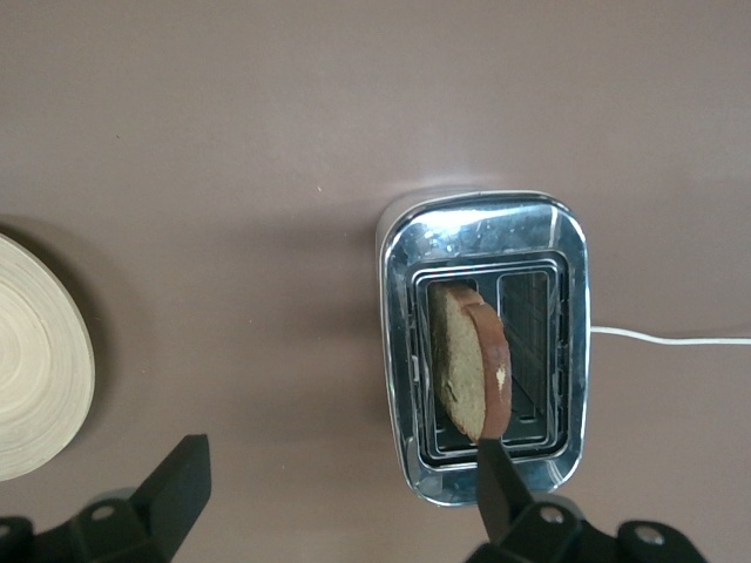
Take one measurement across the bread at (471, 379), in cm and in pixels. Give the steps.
Physical span ~ 10.9 cm
Opposite edges: (467, 287), (475, 442)
Span in the image = sqrt((475 - 467)**2 + (442 - 287)**2) = 155 px
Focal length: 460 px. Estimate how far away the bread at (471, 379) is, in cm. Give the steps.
Depth = focal length * physical span / span in the image = 460 * 10.9 / 155 = 32.3 cm
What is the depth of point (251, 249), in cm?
49.9
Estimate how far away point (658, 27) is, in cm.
46.3
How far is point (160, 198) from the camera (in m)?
0.485
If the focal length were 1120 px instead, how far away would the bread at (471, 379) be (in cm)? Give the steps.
Depth = focal length * physical span / span in the image = 1120 * 10.9 / 155 = 78.8 cm
